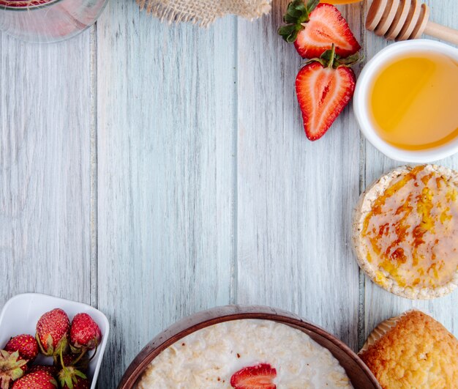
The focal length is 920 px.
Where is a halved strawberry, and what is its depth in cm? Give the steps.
Position in the image: (324, 91)
Edge pixels: (309, 138), (333, 45)
Apparent size = √((333 − 309)² + (138 − 45)²) = 96 px
Real size ≈ 5.6 cm
Depth = focal length × real size / apparent size = 920 × 5.6 / 96 = 53.7 cm
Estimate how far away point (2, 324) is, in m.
0.510
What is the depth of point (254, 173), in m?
0.542
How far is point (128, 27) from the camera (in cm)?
53.5
